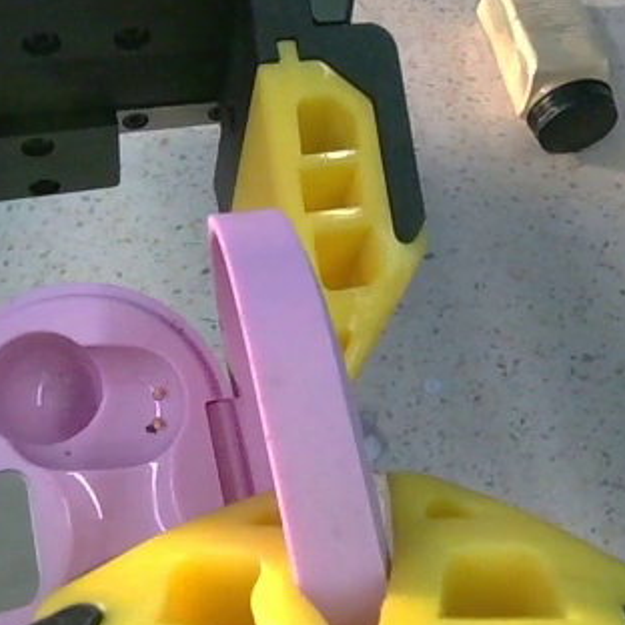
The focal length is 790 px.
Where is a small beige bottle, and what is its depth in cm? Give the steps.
Pixel: (549, 49)
Opposite edges: (499, 69), (597, 30)
Apparent size = √((597 - 499)² + (69 - 30)²) = 105 px
Actual size ≈ 5.3 cm
Distance from the camera = focal length · actual size / apparent size = 790 · 5.3 / 105 = 39.9 cm
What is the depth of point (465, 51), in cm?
44.1
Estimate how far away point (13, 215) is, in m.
0.382
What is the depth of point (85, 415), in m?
0.110
